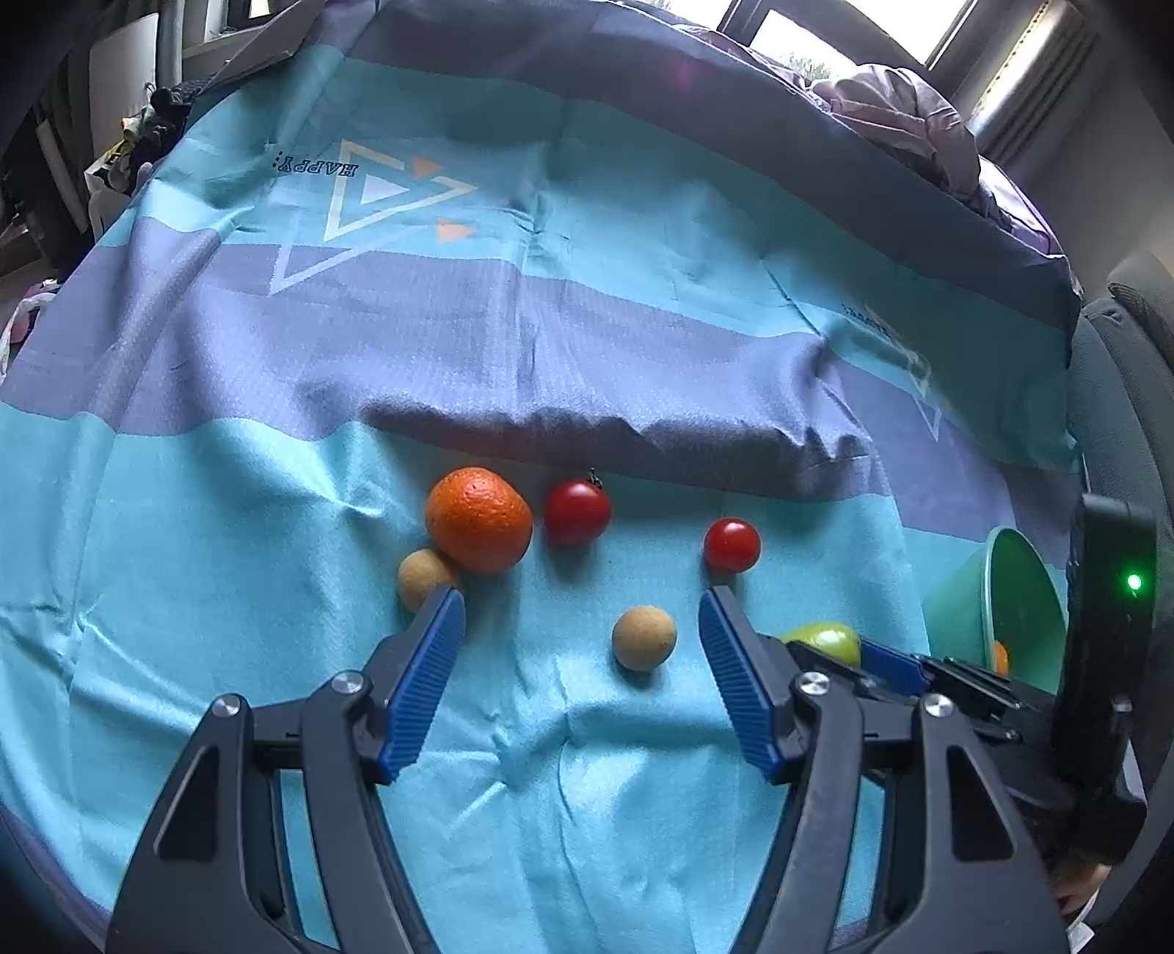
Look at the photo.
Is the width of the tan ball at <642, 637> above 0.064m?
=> No
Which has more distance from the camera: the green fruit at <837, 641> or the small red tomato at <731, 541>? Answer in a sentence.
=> Of the small red tomato at <731, 541> and the green fruit at <837, 641>, the one farther from the camera is the small red tomato.
